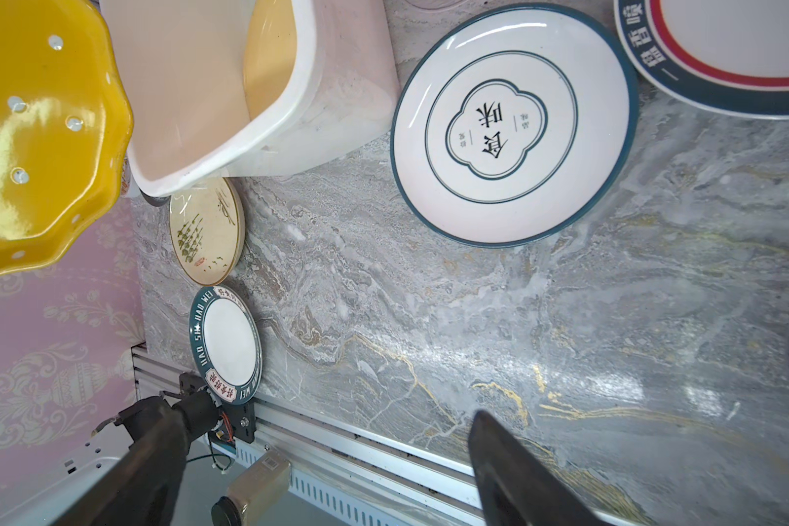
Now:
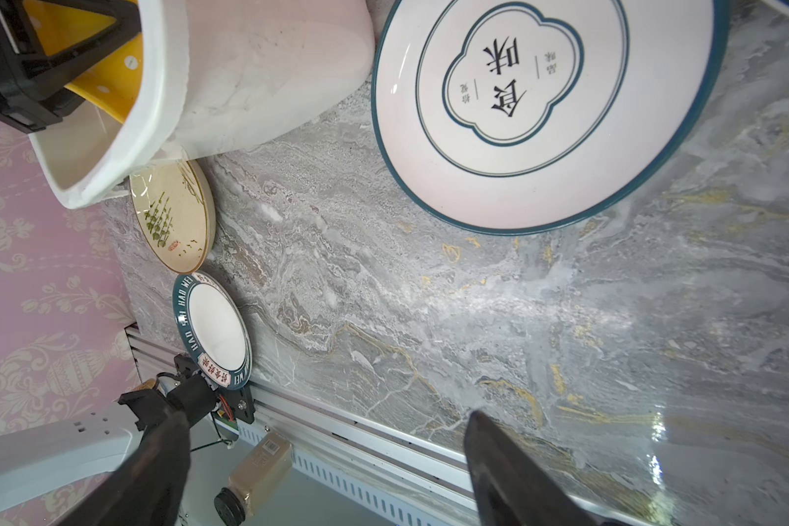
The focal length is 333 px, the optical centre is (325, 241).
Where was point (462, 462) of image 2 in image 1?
[457, 470]
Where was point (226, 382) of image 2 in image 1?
[231, 397]
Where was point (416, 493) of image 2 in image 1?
[412, 508]
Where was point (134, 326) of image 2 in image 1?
[142, 345]
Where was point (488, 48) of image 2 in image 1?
[480, 108]
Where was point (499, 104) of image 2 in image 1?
[488, 148]
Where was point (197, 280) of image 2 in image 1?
[217, 295]
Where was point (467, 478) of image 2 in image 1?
[464, 486]
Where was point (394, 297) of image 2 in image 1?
[399, 307]
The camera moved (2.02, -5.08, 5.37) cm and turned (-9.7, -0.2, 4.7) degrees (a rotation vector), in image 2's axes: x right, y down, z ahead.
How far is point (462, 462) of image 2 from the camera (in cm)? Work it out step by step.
Same point in image 1: (457, 470)
Lens distortion: small, but non-square pixels can throw off triangulation
Depth ~ 31.8 cm
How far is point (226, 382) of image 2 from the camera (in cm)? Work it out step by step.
Same point in image 1: (231, 397)
Lens distortion: small, but non-square pixels can throw off triangulation
Depth ~ 51.2 cm
